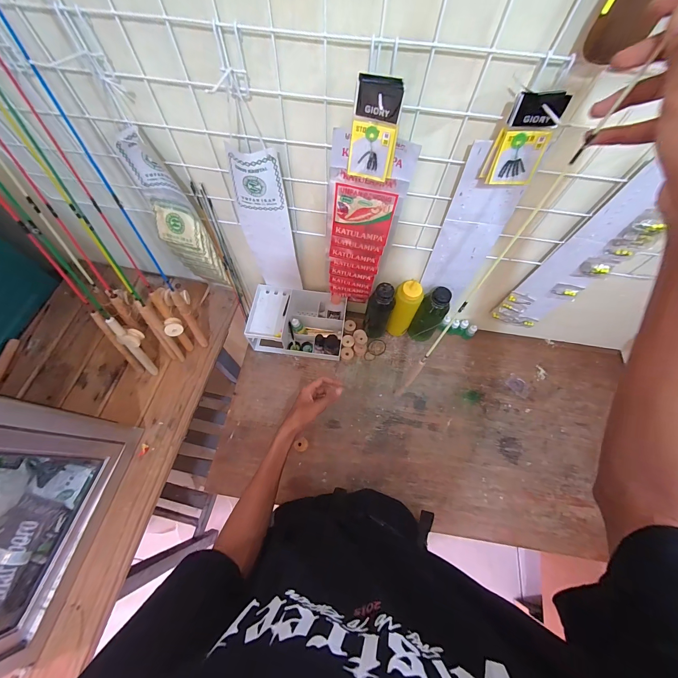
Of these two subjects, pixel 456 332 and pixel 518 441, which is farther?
pixel 456 332

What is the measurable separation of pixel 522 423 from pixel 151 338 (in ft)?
2.99

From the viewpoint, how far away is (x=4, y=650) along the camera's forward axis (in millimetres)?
415

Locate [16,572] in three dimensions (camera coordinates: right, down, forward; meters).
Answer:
(-0.483, 0.350, 0.445)

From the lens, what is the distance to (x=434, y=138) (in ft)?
1.33

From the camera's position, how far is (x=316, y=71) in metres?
0.35

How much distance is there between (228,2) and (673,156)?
0.42 m

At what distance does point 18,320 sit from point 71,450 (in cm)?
45.2

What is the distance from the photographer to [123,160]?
0.48 meters

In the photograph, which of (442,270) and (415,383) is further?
(415,383)

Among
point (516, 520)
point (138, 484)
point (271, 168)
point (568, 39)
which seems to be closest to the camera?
point (568, 39)

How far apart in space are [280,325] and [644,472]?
62.5cm

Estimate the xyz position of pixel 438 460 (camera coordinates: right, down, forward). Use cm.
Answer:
(22.8, 27.7, 68.7)

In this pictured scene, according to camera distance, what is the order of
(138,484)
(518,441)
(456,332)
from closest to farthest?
(138,484) → (518,441) → (456,332)

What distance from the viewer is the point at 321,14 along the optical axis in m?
0.31

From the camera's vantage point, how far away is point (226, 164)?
480mm

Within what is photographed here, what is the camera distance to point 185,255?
2.026 ft

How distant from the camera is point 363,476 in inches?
25.73

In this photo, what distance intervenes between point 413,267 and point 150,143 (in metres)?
0.52

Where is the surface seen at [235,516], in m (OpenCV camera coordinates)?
(-0.154, 0.263, 0.443)

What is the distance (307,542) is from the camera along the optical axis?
400 millimetres

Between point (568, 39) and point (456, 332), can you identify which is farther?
point (456, 332)

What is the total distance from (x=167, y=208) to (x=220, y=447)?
19.89 inches
